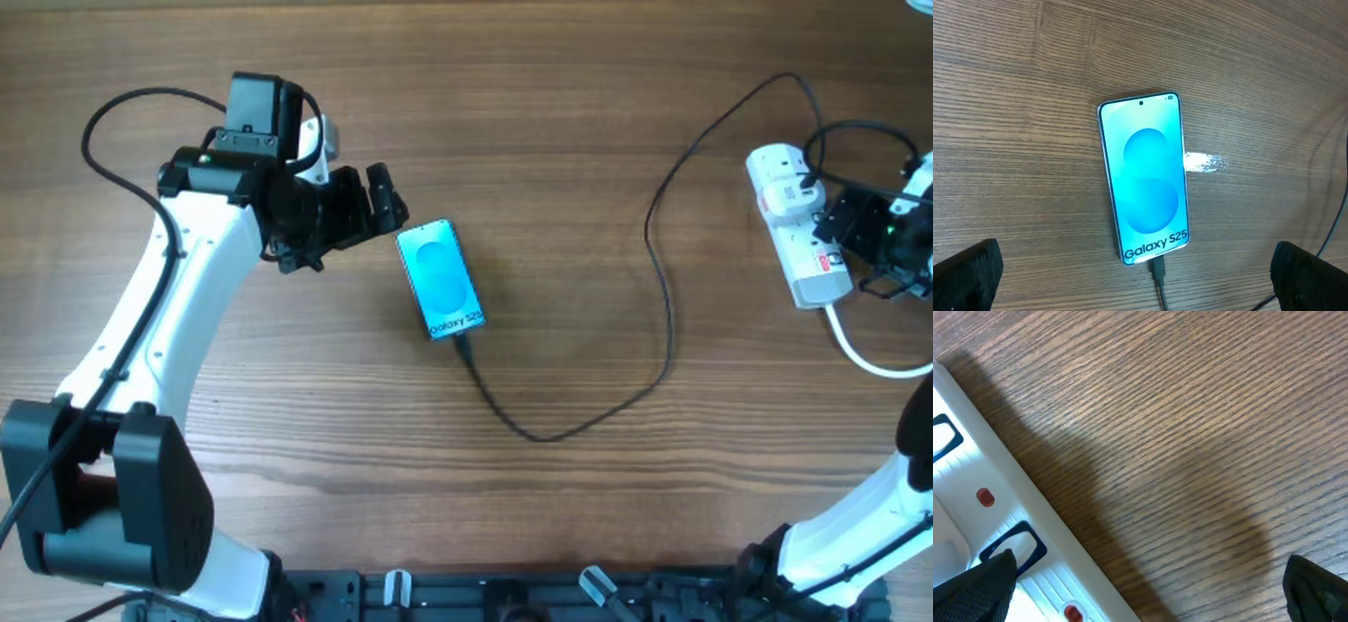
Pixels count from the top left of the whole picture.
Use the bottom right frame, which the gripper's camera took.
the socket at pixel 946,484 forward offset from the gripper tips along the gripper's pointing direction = 2.3 cm.
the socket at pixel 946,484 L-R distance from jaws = 7.9 cm to the left.
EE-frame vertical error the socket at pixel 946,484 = 2.0 cm up.
